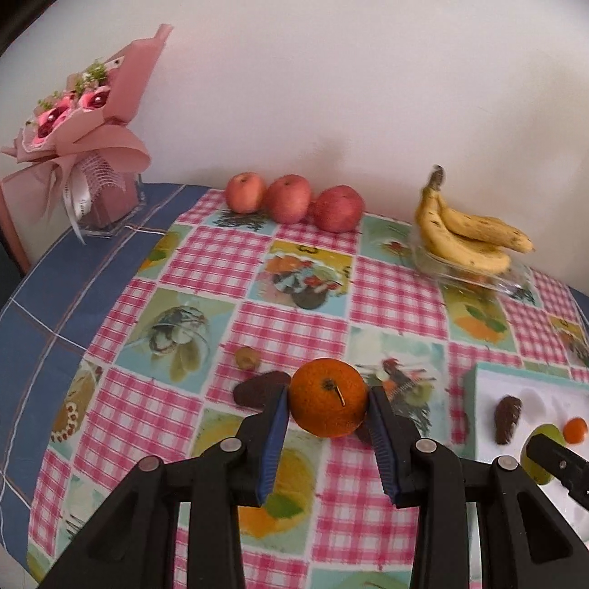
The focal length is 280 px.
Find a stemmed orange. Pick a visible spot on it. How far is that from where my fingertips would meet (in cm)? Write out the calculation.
Where the fingertips would meet: pixel (324, 391), depth ≈ 13.1 cm
Stemmed orange: pixel (328, 398), depth ≈ 10.3 cm
Forward = object depth - fingertip depth = 10.3 - 13.1 = -2.8 cm
Right of the fingertips ≈ 0.2 cm
Down from the fingertips ≈ -0.5 cm
Total distance = sqrt(forward^2 + right^2 + down^2) = sqrt((-2.8)^2 + 0.2^2 + (-0.5)^2) = 2.9 cm
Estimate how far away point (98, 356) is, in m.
0.239
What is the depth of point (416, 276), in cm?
38.7
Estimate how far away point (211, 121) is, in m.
0.373
